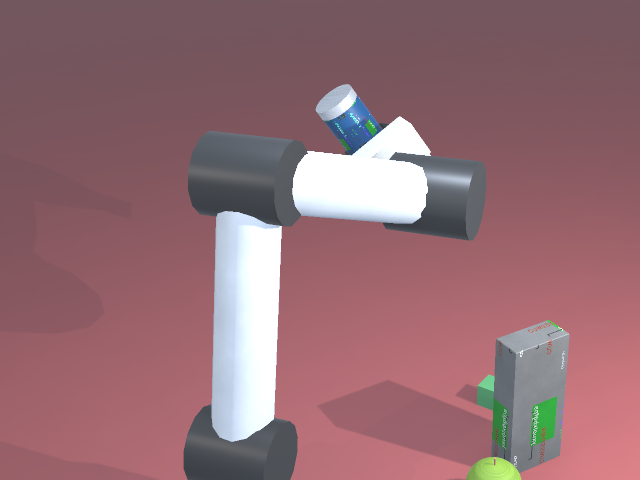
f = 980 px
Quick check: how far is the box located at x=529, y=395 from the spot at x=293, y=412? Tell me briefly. Approximately 1.2 feet.
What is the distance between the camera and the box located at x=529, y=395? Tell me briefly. Maybe 4.1 feet.
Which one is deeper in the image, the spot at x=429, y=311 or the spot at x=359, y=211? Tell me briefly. I think the spot at x=429, y=311.
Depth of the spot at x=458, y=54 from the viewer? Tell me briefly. I'd estimate 9.9 feet.
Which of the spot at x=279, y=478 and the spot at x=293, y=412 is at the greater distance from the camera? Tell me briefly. The spot at x=293, y=412 is deeper.
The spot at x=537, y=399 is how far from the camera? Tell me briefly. Depth: 4.1 feet.
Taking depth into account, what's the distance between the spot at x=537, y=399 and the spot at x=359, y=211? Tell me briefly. My estimate is 1.2 feet.
